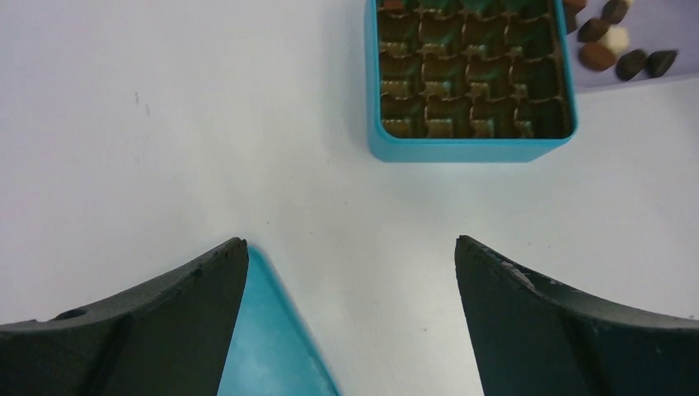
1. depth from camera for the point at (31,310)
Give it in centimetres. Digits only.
30.8
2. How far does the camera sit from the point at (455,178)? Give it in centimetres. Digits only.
35.7
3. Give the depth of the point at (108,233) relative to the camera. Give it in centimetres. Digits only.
32.4
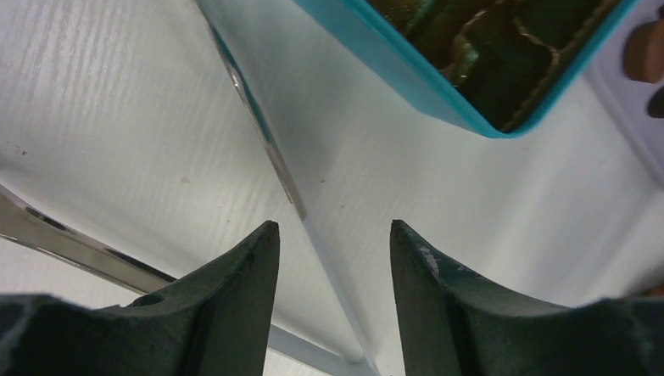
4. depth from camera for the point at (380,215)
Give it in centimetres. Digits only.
22.0
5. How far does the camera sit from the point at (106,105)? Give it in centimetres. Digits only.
15.6
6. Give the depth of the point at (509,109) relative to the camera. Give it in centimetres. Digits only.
15.9
